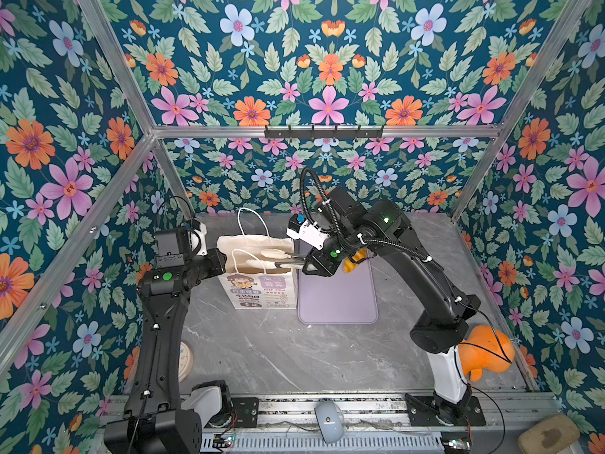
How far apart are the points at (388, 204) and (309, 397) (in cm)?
60.9
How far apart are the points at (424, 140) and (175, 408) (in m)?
1.045
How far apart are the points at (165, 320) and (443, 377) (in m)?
0.579
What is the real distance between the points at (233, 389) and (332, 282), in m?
0.464
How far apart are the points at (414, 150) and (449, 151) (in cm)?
13.3
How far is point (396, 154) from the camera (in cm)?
104.2
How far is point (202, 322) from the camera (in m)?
0.931
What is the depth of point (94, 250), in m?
0.741
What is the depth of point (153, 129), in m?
0.943
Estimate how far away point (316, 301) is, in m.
0.962
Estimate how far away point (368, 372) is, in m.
0.831
